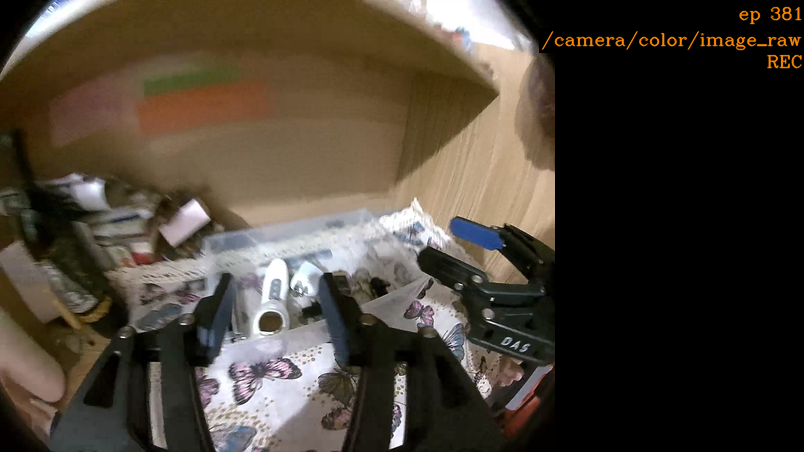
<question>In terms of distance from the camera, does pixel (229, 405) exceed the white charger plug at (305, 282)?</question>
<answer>No</answer>
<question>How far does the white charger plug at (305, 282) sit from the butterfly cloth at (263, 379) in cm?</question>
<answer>Roughly 13.4 centimeters in a straight line.</answer>
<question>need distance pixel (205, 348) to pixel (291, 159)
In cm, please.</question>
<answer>Somewhere around 33.3 centimeters.</answer>
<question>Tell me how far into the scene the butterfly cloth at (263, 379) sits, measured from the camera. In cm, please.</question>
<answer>18.6 centimeters from the camera.</answer>
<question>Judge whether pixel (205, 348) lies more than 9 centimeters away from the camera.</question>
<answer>No</answer>
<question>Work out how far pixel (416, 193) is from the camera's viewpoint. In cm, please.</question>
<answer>Around 39.9 centimeters.</answer>
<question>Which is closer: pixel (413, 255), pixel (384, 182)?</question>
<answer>Pixel (413, 255) is closer to the camera.</answer>
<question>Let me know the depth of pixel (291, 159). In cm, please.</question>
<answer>About 35.6 centimeters.</answer>
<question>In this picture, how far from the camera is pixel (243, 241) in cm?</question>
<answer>It's about 29.8 centimeters away.</answer>
